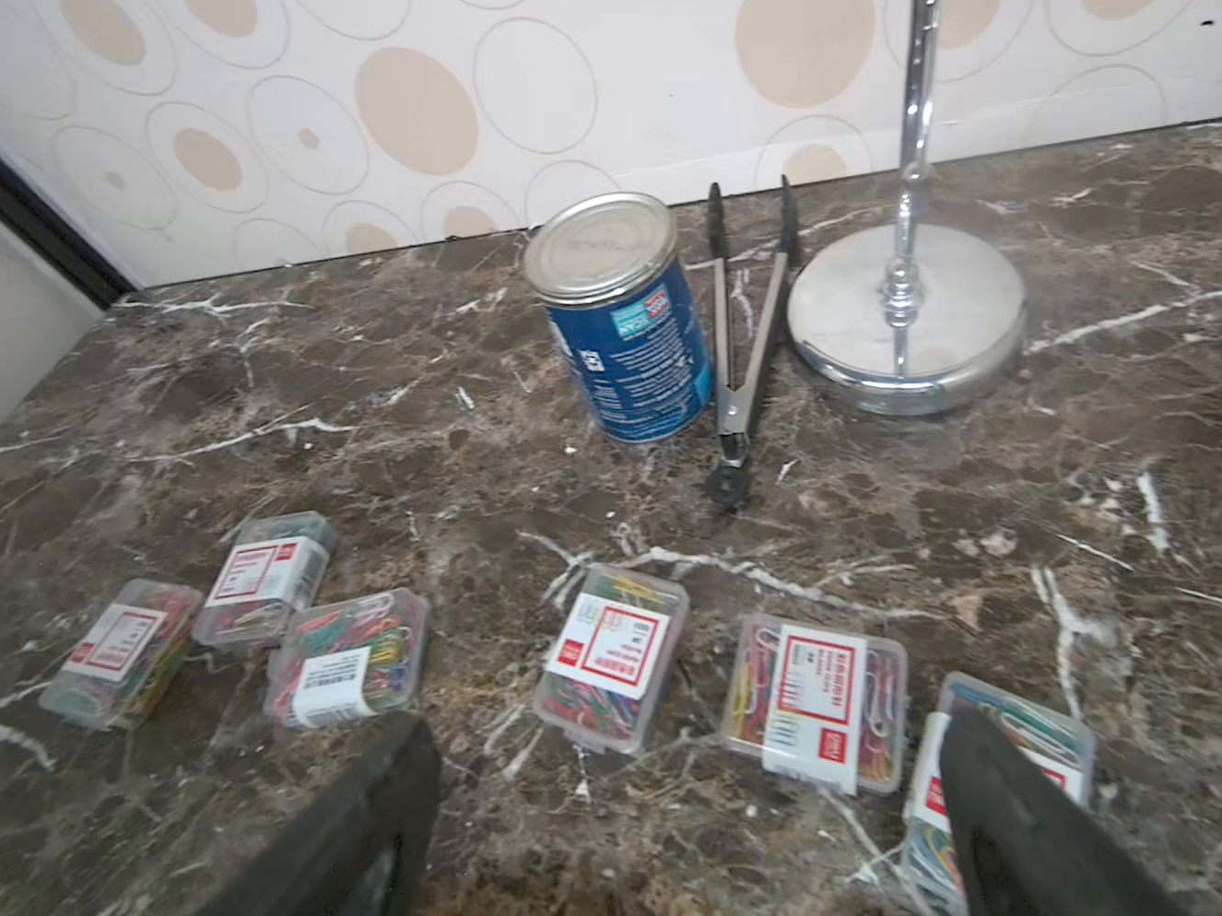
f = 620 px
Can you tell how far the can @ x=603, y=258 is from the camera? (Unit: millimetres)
317 mm
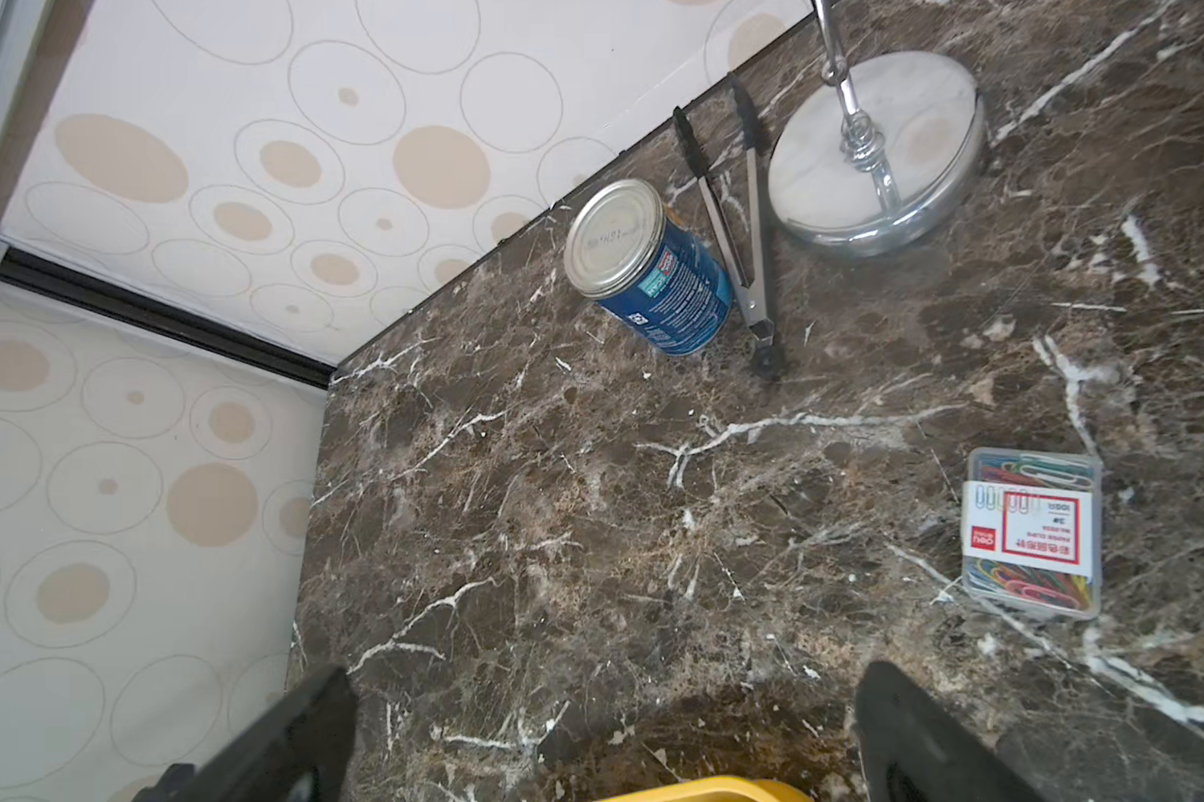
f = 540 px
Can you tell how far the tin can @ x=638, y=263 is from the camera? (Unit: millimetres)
350 mm
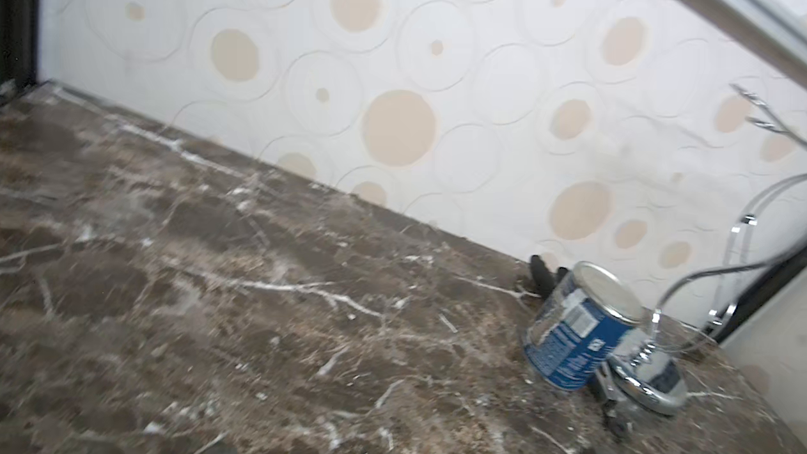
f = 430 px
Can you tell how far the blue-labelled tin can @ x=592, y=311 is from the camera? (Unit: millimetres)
439 mm
